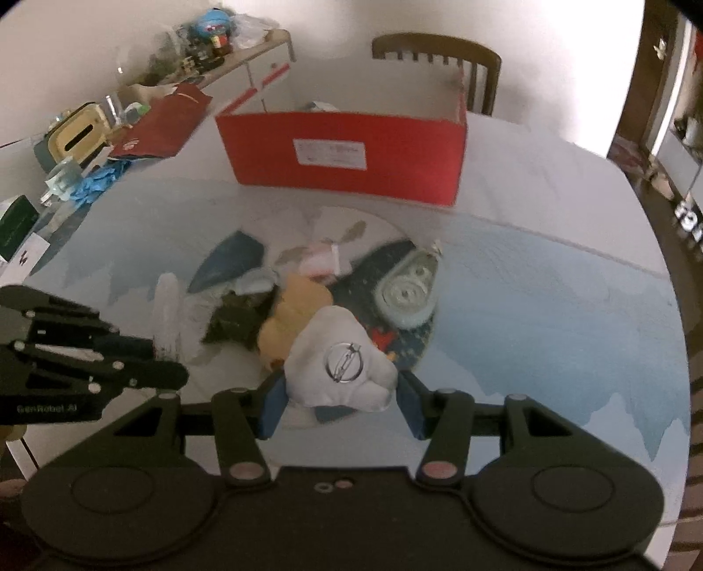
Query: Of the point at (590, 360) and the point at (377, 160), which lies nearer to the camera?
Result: the point at (590, 360)
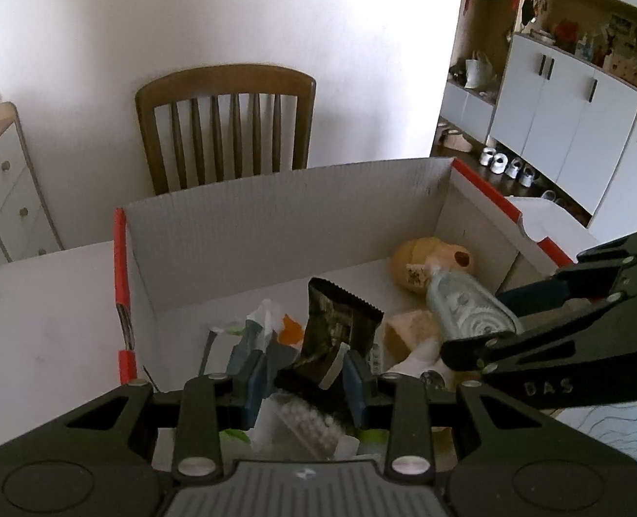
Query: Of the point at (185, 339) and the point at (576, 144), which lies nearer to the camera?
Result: the point at (185, 339)
